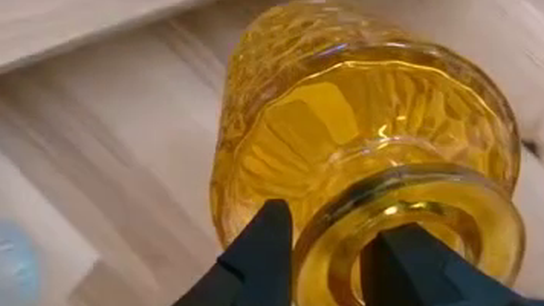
Depth of the point at column 367, row 218 from the viewer in cm?
8.9 centimeters.

Figure out the depth difference between the point at column 204, row 46 and the closer point at column 249, row 208
Report lengths in cm.
12.4 centimeters.

From the camera, how far is the point at column 148, row 228 in cm?
25.2 centimeters.

Let me know the depth of the point at column 443, row 222. Report lengths in cm.
9.3 centimeters.

In this picture, how far from the camera is the point at column 144, row 11 in cm?
19.3 centimeters.

What's the distance to the point at column 257, row 190 from the camera position in cm?
11.2 centimeters.

Taking depth into account, what's the distance between the point at column 367, row 218 and the point at column 144, row 11 in cm?
14.1 centimeters.

